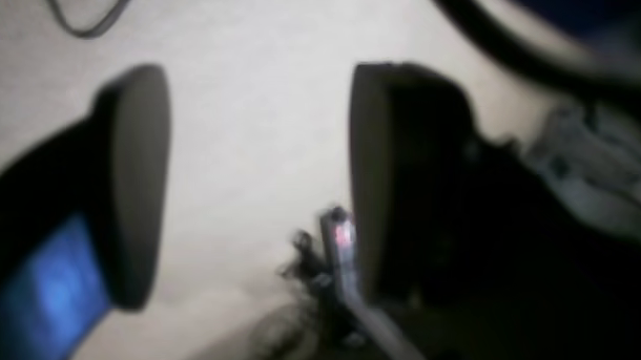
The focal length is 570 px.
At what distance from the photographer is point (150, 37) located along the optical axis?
816 mm

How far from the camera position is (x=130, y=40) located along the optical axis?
2.628 ft

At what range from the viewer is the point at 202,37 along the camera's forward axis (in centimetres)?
86.6

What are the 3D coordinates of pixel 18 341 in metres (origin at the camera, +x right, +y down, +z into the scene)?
(-0.036, 0.019, 0.067)

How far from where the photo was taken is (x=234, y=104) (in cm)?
99.5

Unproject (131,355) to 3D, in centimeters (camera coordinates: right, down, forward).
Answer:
(-44.6, 41.2, 133.3)

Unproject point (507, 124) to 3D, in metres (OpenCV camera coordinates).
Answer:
(0.506, -0.155, 1.599)

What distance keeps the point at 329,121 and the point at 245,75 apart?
256 mm

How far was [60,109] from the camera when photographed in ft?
2.659

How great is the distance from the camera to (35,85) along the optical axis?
76.3cm

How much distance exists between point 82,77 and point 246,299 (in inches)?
31.95

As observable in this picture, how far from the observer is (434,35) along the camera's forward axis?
1.171 metres

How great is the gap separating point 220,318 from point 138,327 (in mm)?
229

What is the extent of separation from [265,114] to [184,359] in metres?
0.771

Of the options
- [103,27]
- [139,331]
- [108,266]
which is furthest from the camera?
[139,331]

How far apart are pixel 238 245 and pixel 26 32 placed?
69.1cm

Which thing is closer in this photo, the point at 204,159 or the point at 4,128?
the point at 4,128

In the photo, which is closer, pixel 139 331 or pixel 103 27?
pixel 103 27

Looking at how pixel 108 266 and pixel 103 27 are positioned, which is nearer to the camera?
pixel 108 266

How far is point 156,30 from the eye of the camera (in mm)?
813

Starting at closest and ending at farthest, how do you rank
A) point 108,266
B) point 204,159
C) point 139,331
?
point 108,266, point 204,159, point 139,331

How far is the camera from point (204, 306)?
136.9 cm
